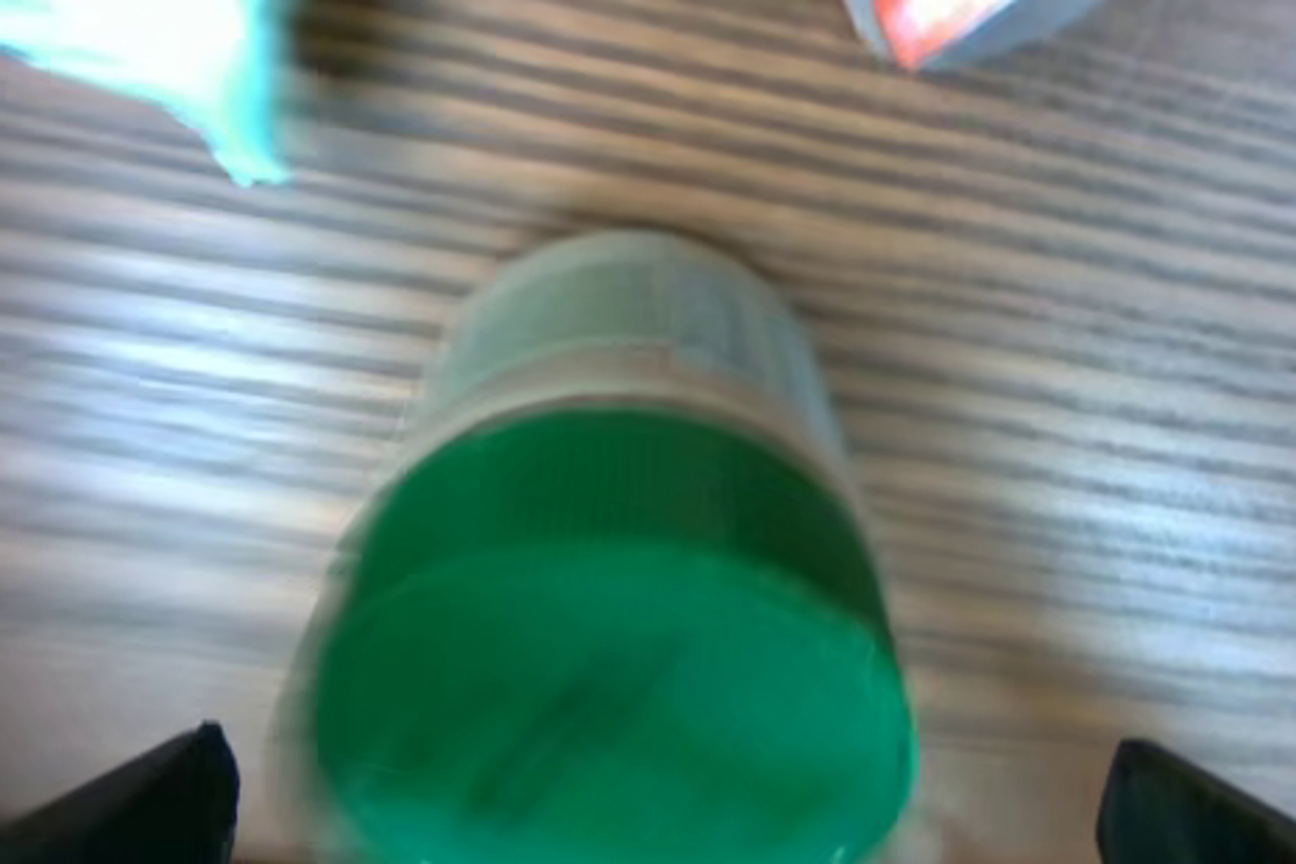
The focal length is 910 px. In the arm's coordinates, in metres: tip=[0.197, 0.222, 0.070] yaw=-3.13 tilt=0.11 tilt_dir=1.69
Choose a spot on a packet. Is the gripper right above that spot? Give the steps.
Packet: at (157, 23)
Going straight down, the gripper lands at: (664, 780)
Gap right in the image ≈ -0.058 m
Gap up in the image ≈ 0.068 m
Image right, in the arm's axes = (cos(yaw), sin(yaw)) = (cos(-3.13), sin(-3.13)) = (-1.000, -0.012)
Image up, in the arm's axes = (-sin(yaw), cos(yaw)) = (0.012, -1.000)
Move = gap right × image right + gap up × image up = -0.058 × (-1.000, -0.012) + 0.068 × (0.012, -1.000) = (0.059, -0.067) m
Target = tip + move = (0.197, 0.222) + (0.059, -0.067) = (0.256, 0.155) m
Length of the move = √(0.059² + (-0.067)²) = 0.089 m
Lined up (within 0.02 m)? 0.089 ≥ 0.02, so no
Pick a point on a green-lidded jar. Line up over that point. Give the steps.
Green-lidded jar: at (614, 739)
Going straight down, the gripper lands at: (664, 780)
Gap right in the image ≈ -0.005 m
Gap up in the image ≈ 0.013 m
Image right, in the arm's axes = (cos(yaw), sin(yaw)) = (cos(-3.13), sin(-3.13)) = (-1.000, -0.012)
Image up, in the arm's axes = (-sin(yaw), cos(yaw)) = (0.012, -1.000)
Move = gap right × image right + gap up × image up = -0.005 × (-1.000, -0.012) + 0.013 × (0.012, -1.000) = (0.005, -0.013) m
Target = tip + move = (0.197, 0.222) + (0.005, -0.013) = (0.202, 0.209) m
Length of the move = √(0.005² + (-0.013)²) = 0.014 m
Already lined up (within 0.02 m)? 0.014 < 0.02, so yes
